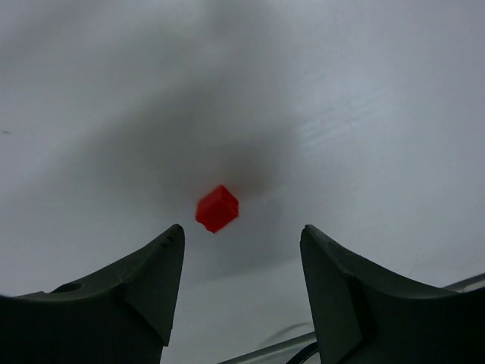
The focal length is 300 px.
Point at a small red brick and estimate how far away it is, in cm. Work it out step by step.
Pixel: (217, 208)
Opposite edges: (199, 222), (234, 196)
Size in the image = sqrt((234 - 199)**2 + (222 - 196)**2) = 44 px
Actual size ~ 2.5 cm
Distance = focal length * actual size / size in the image = 300 * 2.5 / 44 = 17.0 cm
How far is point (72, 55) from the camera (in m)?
0.136
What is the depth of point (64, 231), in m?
0.185
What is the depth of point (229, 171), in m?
0.169
